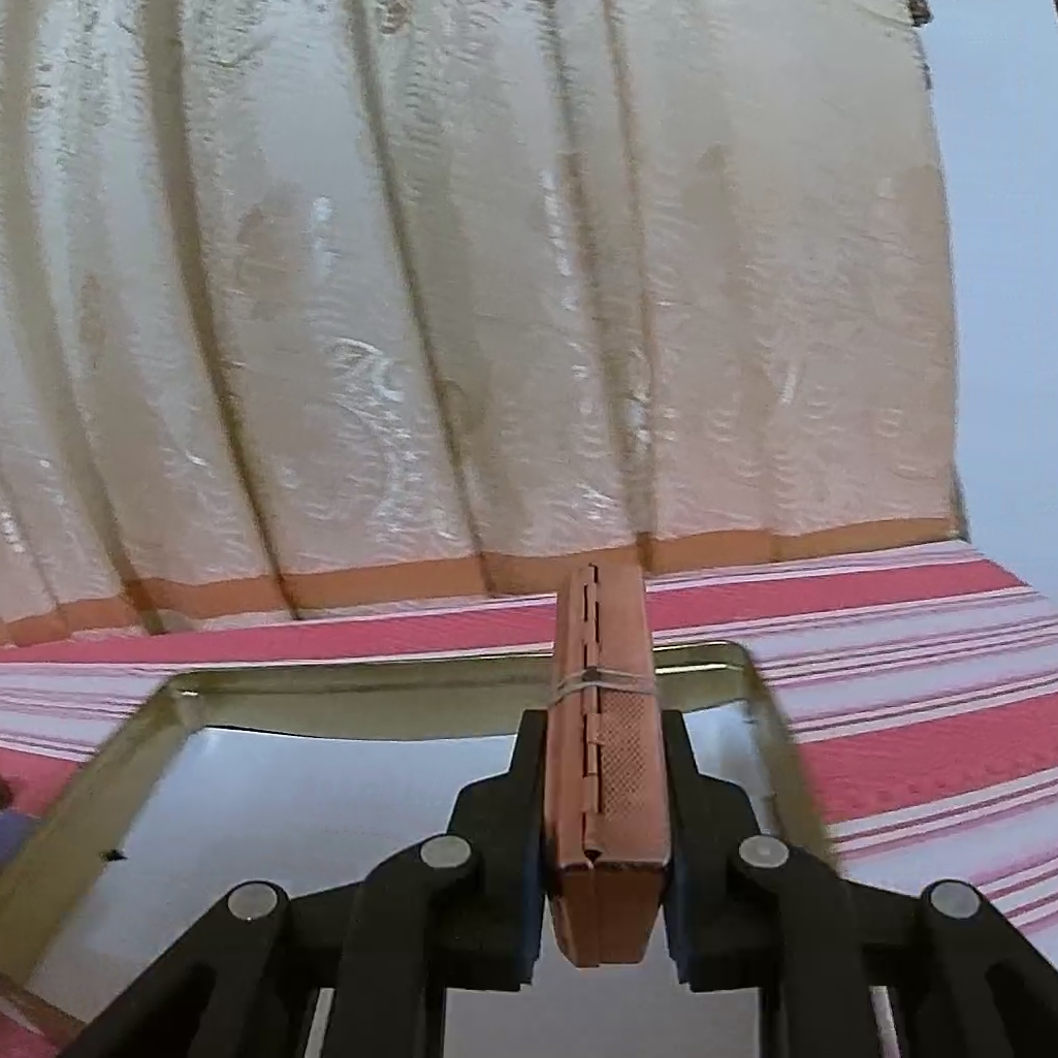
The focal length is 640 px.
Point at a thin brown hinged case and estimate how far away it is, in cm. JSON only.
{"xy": [605, 764], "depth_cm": 8.9}
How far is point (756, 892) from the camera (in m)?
0.069
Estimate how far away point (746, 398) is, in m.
0.400
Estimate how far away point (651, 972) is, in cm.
16.7
